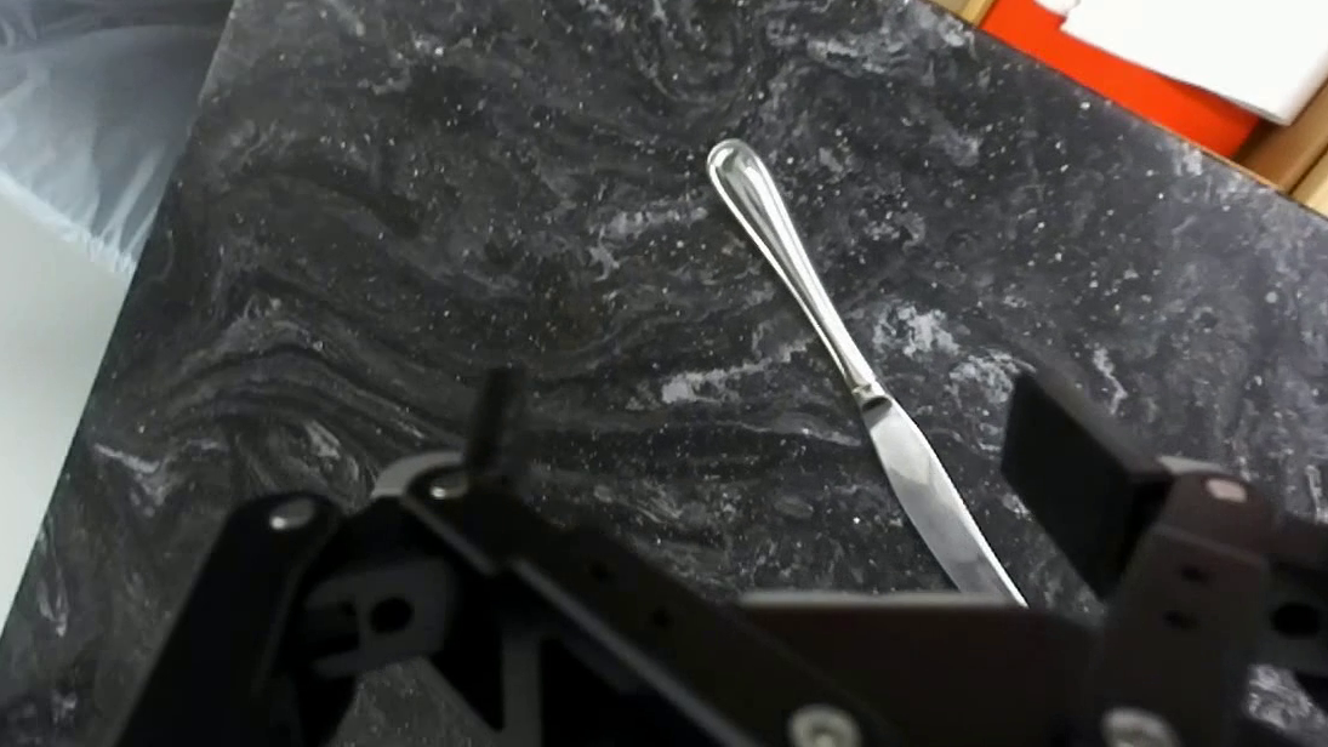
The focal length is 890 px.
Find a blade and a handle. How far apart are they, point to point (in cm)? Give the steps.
Blade: at (915, 469), depth: about 33.9 cm
Handle: at (736, 169), depth: about 33.7 cm
Difference in the image plane: about 13.3 cm
Depth difference = 33.9 - 33.7 = 0.2 cm
Straight-line distance = sqrt(difference in the image plane^2 + depth difference^2) = sqrt(13.3^2 + 0.2^2) = 13.3 cm
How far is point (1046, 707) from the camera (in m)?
0.082
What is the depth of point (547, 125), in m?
0.359
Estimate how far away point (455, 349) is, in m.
0.393
